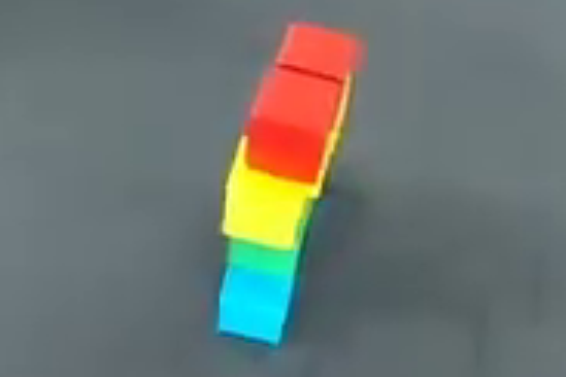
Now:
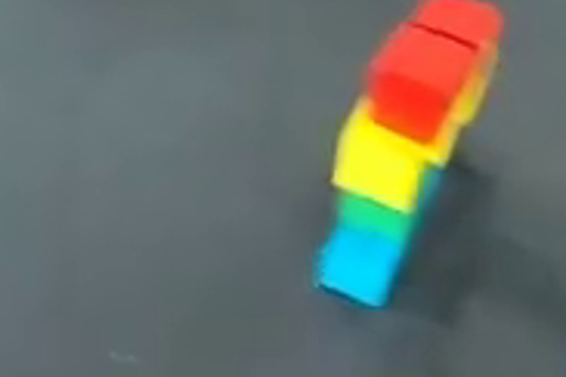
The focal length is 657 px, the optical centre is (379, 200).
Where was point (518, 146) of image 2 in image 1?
[381, 155]
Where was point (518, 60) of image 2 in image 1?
[364, 72]
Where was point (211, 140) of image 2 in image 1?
[80, 200]
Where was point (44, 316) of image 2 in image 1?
out of view
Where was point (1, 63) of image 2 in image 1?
out of view
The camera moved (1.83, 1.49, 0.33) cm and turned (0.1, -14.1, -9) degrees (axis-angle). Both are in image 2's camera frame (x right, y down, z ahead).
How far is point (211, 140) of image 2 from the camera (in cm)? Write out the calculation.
In image 1: (80, 200)
Lens distortion: too large to triangulate
Estimated depth ≈ 35.1 cm
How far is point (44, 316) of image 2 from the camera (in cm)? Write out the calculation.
In image 1: out of view, so can't triangulate
Estimated depth ≈ 27.5 cm
